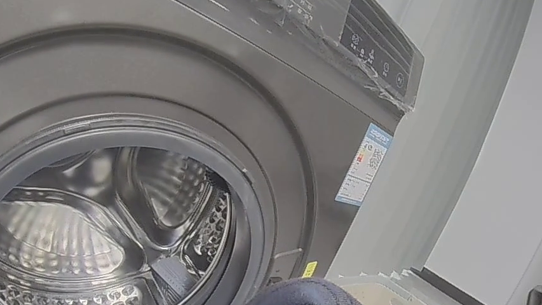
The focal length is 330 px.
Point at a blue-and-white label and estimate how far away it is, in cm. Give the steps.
Position in the image: (376, 142)
Opposite edges: (347, 203), (382, 129)
Size in the image = √((382 − 347)² + (203 − 129)²) = 82 px
True size ≈ 11.4 cm
Depth = focal length × true size ÷ size in the image = 330 × 11.4 ÷ 82 = 45.9 cm
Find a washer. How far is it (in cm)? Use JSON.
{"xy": [130, 98], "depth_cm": 23.8}
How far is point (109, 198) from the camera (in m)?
0.531
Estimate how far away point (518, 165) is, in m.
2.134
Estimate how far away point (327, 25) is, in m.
0.308
